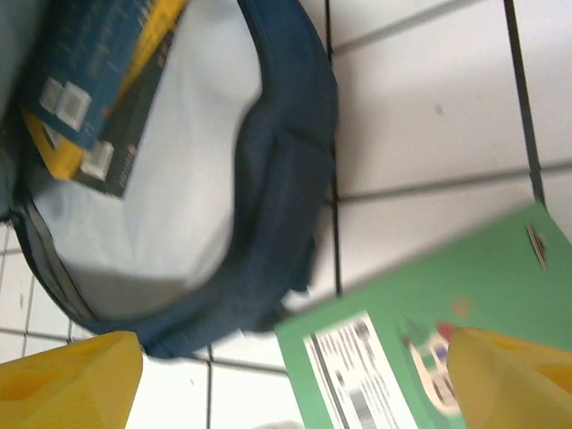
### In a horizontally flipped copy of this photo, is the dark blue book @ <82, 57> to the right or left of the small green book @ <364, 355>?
right

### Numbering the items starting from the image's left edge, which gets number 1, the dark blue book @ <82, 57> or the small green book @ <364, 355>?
the dark blue book

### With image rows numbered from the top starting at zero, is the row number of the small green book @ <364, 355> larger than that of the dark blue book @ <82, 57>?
yes

